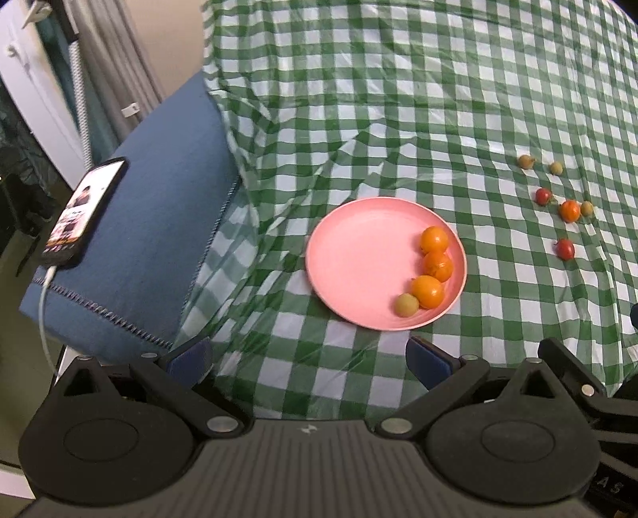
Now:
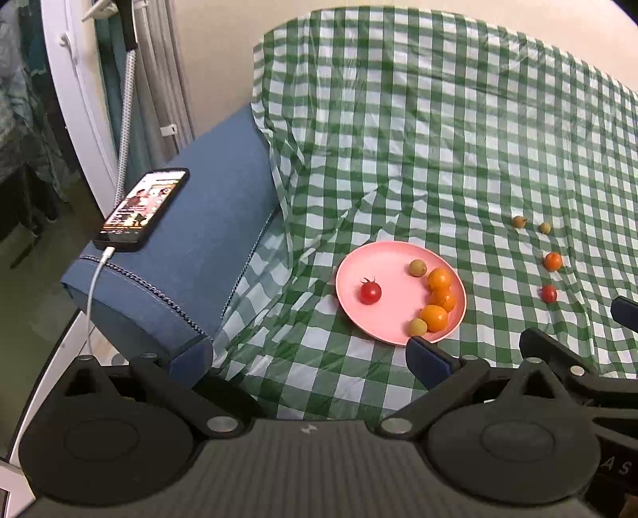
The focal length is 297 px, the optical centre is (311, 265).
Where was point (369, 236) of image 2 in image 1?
[349, 192]
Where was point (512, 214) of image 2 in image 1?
[518, 153]
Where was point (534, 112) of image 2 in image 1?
[532, 39]
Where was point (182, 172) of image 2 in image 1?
[120, 163]
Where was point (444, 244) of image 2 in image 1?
[439, 194]
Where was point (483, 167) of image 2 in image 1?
[479, 100]
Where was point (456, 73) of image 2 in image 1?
[435, 1]
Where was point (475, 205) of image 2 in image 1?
[474, 145]
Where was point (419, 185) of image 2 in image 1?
[406, 126]
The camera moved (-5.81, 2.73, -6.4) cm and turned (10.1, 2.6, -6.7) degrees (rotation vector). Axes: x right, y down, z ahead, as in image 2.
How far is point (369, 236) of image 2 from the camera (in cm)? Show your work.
In image 1: (349, 192)
Lens distortion: small
Corrected for the turn = (349, 192) rotated by (-10.1, -2.6, 6.7) degrees = (340, 250)
Parallax in x = 340 - 369 = -29 px
Pixels from centre = 340 - 311 = 29 px
Depth = (focal length · move right - pixels from centre · move ahead) / parallax = (297 · (-5.81) - 29 · (-6.4)) / (-29) = (-1725.57 - (-185.6)) / (-29) = -1539.97 / (-29) = 53.1 cm
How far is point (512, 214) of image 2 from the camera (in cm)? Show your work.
In image 1: (518, 153)
Lens distortion: too large to triangulate
Estimated depth ≈ 55.6 cm
